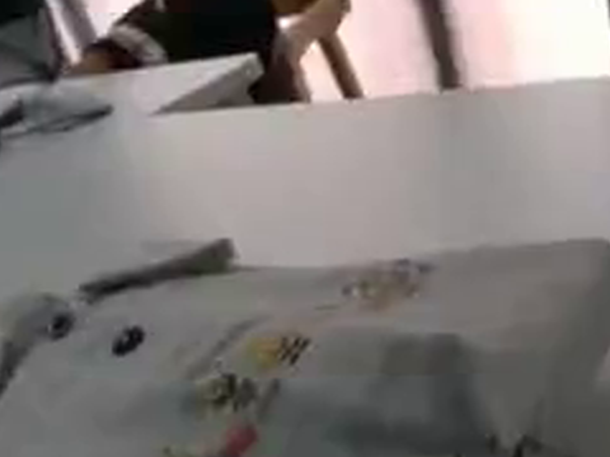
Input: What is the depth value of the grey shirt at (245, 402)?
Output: 28.1 cm
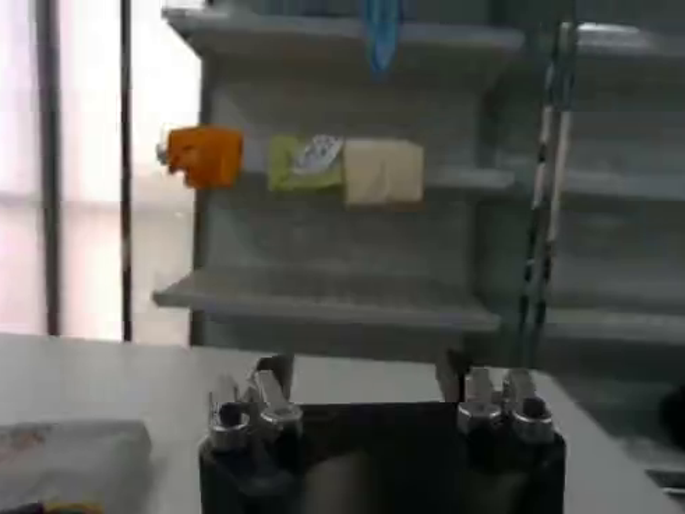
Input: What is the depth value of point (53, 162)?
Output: 131.2 cm
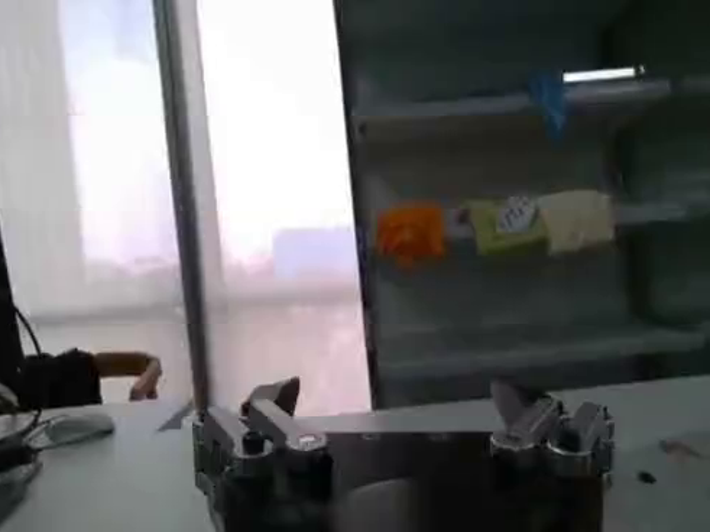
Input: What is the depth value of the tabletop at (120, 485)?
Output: 58.6 cm
